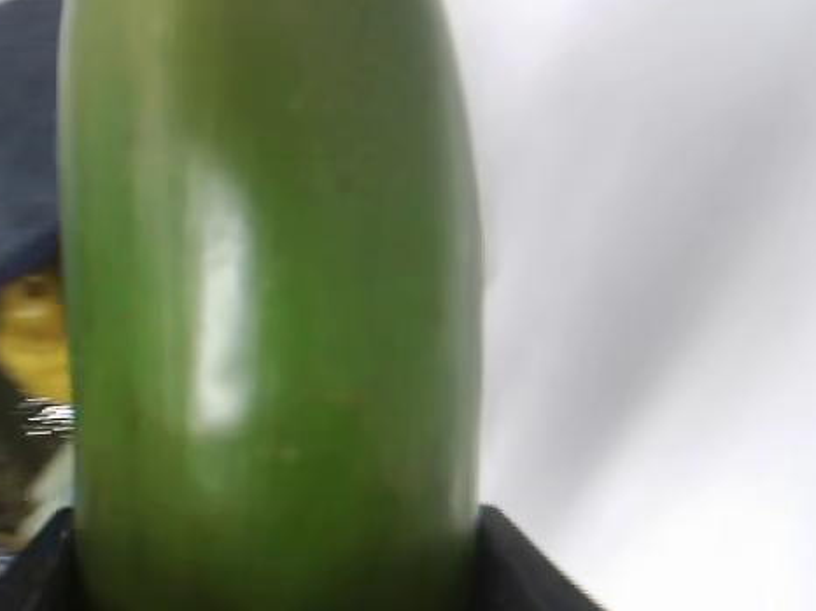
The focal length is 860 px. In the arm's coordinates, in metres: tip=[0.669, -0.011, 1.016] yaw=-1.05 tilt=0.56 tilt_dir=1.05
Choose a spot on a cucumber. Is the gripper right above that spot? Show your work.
Cucumber: pixel (274, 240)
Where the gripper would land: (275, 564)
Error right in the picture ~ 0.012 m
Error up in the picture ~ 0.037 m
Picture right, in the arm's axes = (cos(yaw), sin(yaw)) = (cos(-1.05), sin(-1.05)) = (0.498, -0.867)
Picture up, in the arm's axes = (-sin(yaw), cos(yaw)) = (0.867, 0.498)
Move = error right * picture right + error up * picture up = 0.012 * (0.498, -0.867) + 0.037 * (0.867, 0.498) = (0.038, 0.008) m
New position = tip + move = (0.669, -0.011) + (0.038, 0.008) = (0.707, -0.003) m
Length of the move = sqrt(0.038**2 + 0.008**2) = 0.039 m
Lined up (within 0.02 m)? 0.039 >= 0.02, so no
